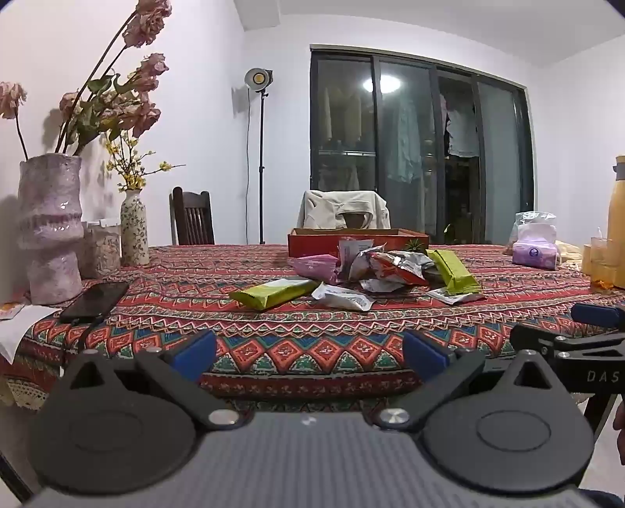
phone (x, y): 96,301
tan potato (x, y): not in frame
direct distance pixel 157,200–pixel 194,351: 101.5 cm
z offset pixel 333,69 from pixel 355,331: 189.1 cm
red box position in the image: 315,245
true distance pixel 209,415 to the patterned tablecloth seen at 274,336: 23.1 cm
